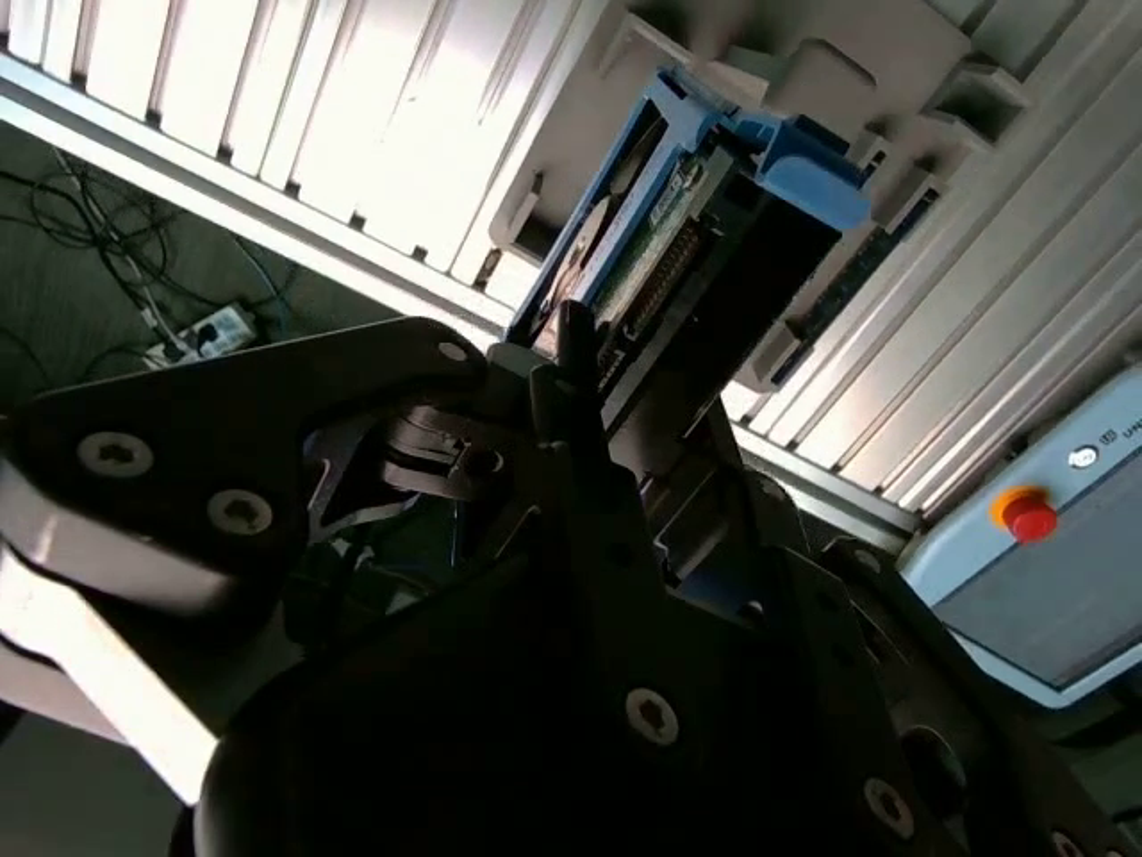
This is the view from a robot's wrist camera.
Operator: What's the camera's distance to the red button?
A: 0.45 m
B: 0.24 m
Robot: A
Operator: Tell me how wide the red button is.
A: 0.03 m
B: 0.01 m
Robot: A
